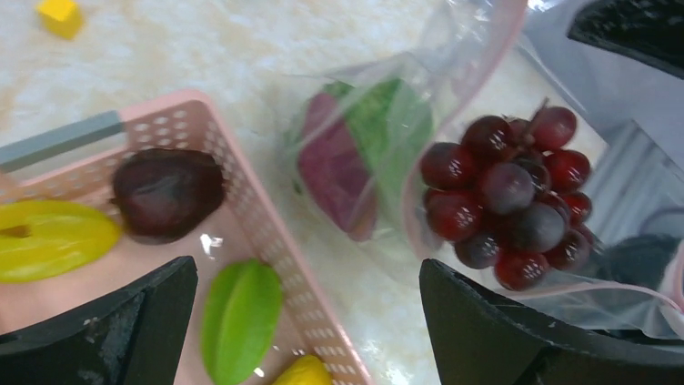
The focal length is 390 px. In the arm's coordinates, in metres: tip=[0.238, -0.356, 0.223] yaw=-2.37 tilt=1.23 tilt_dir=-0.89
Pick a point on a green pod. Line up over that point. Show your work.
Green pod: pixel (240, 321)
Going straight down, the gripper lands at: (250, 313)
Gap right in the image: about -0.007 m
Gap up in the image: about -0.006 m
Image right, in the arm's axes = (cos(yaw), sin(yaw)) = (cos(-2.37), sin(-2.37)) = (-0.717, -0.697)
Image up, in the arm's axes = (-sin(yaw), cos(yaw)) = (0.697, -0.717)
Move = gap right * image right + gap up * image up = -0.007 * (-0.717, -0.697) + (-0.006) * (0.697, -0.717) = (0.001, 0.009) m
New position = tip + move = (0.238, -0.356) + (0.001, 0.009) = (0.239, -0.347) m
Distance to move = sqrt(0.001^2 + 0.009^2) = 0.009 m
Lined up before the move (within 0.02 m)? 0.009 < 0.02, so yes
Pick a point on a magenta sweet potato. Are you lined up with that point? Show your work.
Magenta sweet potato: pixel (332, 168)
Going straight down, the gripper lands at: (250, 313)
Gap right in the image: about 0.042 m
Gap up in the image: about 0.090 m
Image right, in the arm's axes = (cos(yaw), sin(yaw)) = (cos(-2.37), sin(-2.37)) = (-0.717, -0.697)
Image up, in the arm's axes = (-sin(yaw), cos(yaw)) = (0.697, -0.717)
Move = gap right * image right + gap up * image up = 0.042 * (-0.717, -0.697) + 0.090 * (0.697, -0.717) = (0.033, -0.094) m
New position = tip + move = (0.238, -0.356) + (0.033, -0.094) = (0.271, -0.450) m
Distance to move = sqrt(0.033^2 + (-0.094)^2) = 0.100 m
Lined up (within 0.02 m)? 0.100 >= 0.02, so no
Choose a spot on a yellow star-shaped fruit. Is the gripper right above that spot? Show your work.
Yellow star-shaped fruit: pixel (35, 239)
Going straight down, the gripper lands at: (250, 313)
Gap right in the image: about -0.147 m
Gap up in the image: about 0.043 m
Image right, in the arm's axes = (cos(yaw), sin(yaw)) = (cos(-2.37), sin(-2.37)) = (-0.717, -0.697)
Image up, in the arm's axes = (-sin(yaw), cos(yaw)) = (0.697, -0.717)
Move = gap right * image right + gap up * image up = -0.147 * (-0.717, -0.697) + 0.043 * (0.697, -0.717) = (0.135, 0.072) m
New position = tip + move = (0.238, -0.356) + (0.135, 0.072) = (0.373, -0.284) m
Distance to move = sqrt(0.135^2 + 0.072^2) = 0.153 m
Lined up (within 0.02 m)? 0.153 >= 0.02, so no
